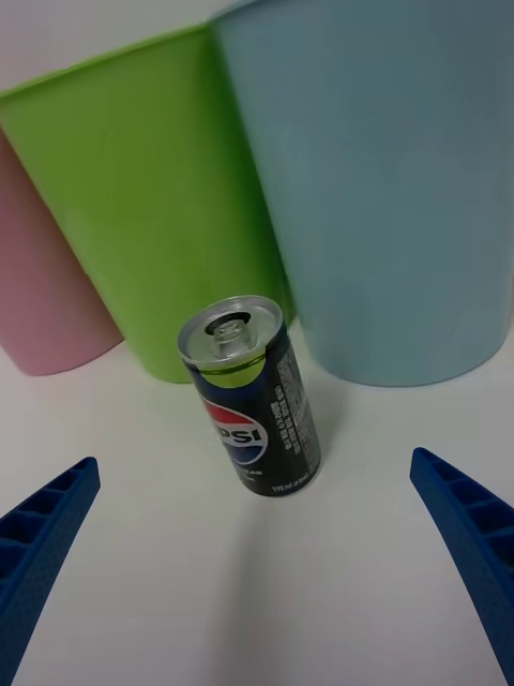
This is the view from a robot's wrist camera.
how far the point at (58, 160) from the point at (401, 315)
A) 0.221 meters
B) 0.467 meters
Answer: A
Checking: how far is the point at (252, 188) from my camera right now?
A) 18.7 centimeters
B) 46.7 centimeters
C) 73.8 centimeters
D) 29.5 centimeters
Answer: D
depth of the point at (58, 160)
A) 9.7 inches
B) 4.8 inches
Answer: A
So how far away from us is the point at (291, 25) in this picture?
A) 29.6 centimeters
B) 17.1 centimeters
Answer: B
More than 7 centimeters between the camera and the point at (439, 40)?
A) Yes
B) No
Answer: A
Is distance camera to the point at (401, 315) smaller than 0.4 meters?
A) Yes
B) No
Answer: A
